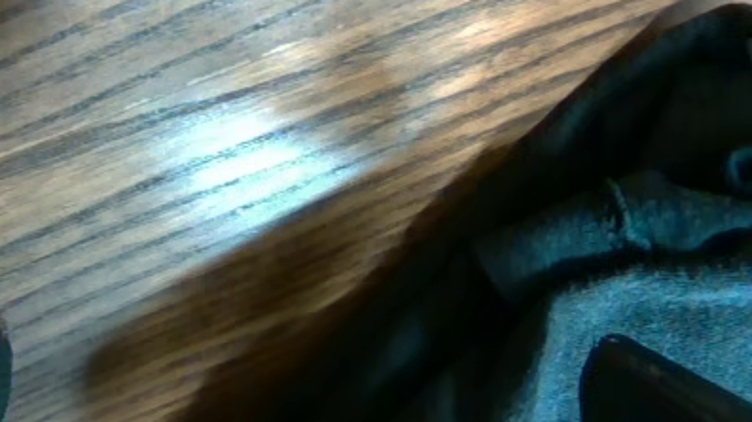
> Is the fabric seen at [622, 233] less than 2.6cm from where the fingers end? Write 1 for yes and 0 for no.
0
